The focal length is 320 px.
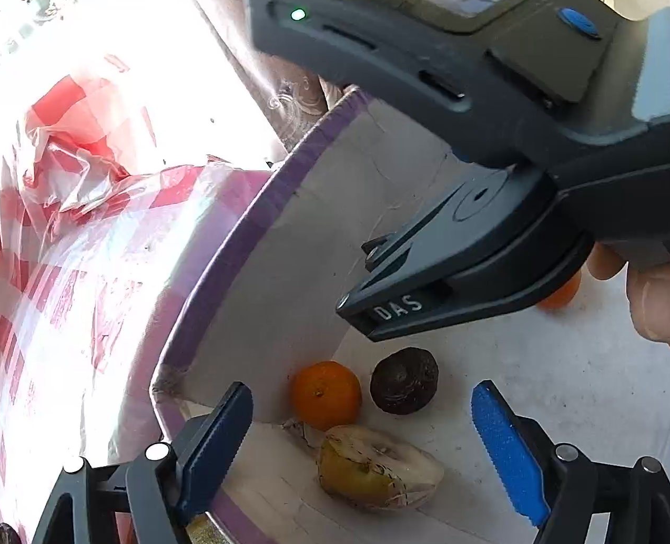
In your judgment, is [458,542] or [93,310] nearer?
[458,542]

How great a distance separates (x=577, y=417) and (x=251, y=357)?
0.606 ft

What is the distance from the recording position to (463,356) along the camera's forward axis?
0.181m

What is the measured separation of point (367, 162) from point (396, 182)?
3.9 centimetres

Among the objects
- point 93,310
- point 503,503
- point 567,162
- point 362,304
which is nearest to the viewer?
point 567,162

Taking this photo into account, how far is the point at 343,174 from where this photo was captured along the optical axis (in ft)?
0.606

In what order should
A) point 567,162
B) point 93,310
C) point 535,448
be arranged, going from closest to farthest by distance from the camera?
1. point 567,162
2. point 535,448
3. point 93,310

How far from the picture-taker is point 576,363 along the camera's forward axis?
5.85 inches

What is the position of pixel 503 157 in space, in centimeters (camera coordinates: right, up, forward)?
(2.8, 2.0, 4.8)

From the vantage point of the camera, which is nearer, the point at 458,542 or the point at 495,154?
the point at 495,154

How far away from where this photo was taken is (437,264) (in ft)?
0.226

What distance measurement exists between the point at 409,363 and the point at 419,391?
0.018 meters

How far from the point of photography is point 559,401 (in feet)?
0.466

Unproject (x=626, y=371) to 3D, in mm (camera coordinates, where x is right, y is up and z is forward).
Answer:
(177, -56, 131)

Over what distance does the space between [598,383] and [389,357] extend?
132 mm

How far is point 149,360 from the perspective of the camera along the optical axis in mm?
133

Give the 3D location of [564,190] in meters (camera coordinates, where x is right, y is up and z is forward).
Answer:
(0.036, 0.014, 0.041)

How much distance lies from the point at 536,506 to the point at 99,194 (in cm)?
37.3

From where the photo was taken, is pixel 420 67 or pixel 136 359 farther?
pixel 136 359

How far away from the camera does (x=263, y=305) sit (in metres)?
0.155

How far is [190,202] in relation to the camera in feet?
0.598

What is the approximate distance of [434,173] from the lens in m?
0.267

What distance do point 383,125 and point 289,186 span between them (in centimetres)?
8.8
